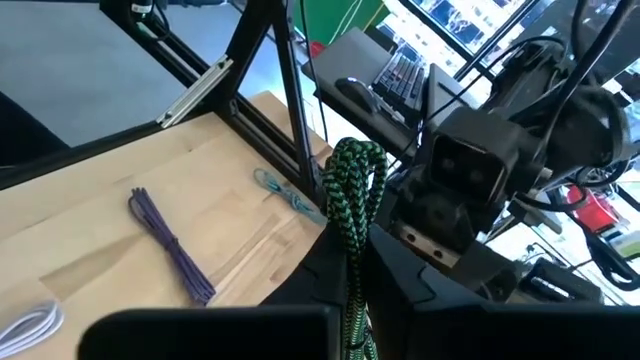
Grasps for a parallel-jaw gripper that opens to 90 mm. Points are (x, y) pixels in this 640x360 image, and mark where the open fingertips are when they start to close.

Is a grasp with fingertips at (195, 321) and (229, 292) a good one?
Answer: No

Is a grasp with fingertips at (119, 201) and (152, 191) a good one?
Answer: No

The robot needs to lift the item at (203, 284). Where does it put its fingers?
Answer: [[156, 251], [182, 239]]

